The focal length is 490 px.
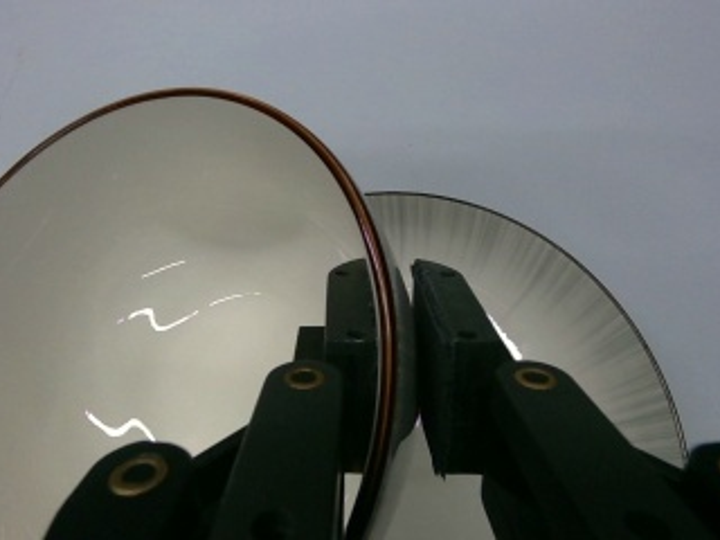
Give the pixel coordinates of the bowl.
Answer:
[131,338]

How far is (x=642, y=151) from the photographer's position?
0.210 meters

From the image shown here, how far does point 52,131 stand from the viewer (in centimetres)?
29.5

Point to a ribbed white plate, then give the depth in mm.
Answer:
(574, 304), 162 mm

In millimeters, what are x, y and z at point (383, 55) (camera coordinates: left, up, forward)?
(-13, 118, 268)

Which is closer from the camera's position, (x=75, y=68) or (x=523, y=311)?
(x=523, y=311)

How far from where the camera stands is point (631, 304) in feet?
0.598

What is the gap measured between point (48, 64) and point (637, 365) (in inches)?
15.27

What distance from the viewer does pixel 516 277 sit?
17.4cm

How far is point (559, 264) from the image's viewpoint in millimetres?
166

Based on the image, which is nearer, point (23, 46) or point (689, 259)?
point (689, 259)

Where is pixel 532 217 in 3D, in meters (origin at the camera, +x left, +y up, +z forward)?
(-0.072, 0.022, 0.206)

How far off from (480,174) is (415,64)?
8.1 cm

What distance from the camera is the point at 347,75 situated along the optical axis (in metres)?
0.266

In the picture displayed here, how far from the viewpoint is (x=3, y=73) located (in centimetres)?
33.6

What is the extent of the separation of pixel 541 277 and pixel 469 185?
6.5 centimetres

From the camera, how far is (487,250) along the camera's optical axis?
180mm

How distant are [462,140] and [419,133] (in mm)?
21

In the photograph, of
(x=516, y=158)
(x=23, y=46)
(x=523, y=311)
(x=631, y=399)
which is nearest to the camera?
(x=631, y=399)
